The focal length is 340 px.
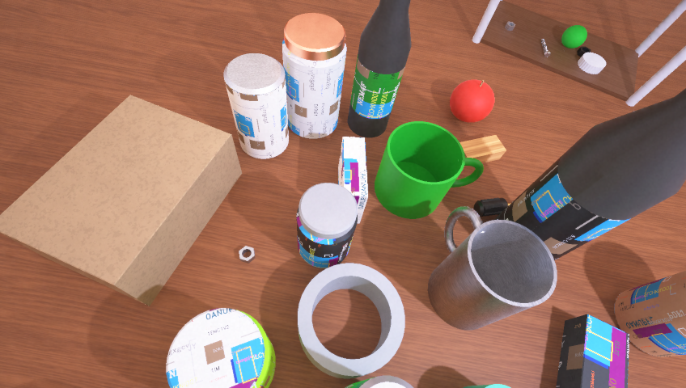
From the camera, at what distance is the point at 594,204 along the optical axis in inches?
11.07

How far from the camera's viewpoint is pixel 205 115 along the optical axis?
0.49 meters

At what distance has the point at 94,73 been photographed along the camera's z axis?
51.3 cm

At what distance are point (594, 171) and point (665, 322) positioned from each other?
20.4cm

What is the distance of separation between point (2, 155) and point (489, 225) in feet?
1.89

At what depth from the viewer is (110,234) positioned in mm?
311

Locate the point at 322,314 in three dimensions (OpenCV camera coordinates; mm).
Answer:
(-22, 129, 369)

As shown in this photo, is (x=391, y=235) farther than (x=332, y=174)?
No

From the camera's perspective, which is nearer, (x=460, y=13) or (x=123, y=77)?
(x=123, y=77)

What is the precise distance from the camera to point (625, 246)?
0.45 m

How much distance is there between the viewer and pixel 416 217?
43.8 centimetres

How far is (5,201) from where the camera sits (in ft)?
1.31

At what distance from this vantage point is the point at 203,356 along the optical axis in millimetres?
251

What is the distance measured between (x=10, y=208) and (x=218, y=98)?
0.913 feet

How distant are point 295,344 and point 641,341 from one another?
37.2 cm

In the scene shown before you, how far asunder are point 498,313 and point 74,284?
0.42m

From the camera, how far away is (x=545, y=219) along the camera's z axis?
326mm

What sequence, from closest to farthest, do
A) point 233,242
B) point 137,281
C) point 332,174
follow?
point 137,281, point 233,242, point 332,174

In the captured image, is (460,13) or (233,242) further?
(460,13)

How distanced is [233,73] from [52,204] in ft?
0.70

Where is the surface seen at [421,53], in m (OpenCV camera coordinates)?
(0.141, -0.251, 0.614)

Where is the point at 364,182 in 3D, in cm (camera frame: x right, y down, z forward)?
(2.4, -1.3, 38.0)

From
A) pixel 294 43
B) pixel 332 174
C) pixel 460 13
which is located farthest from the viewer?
pixel 460 13
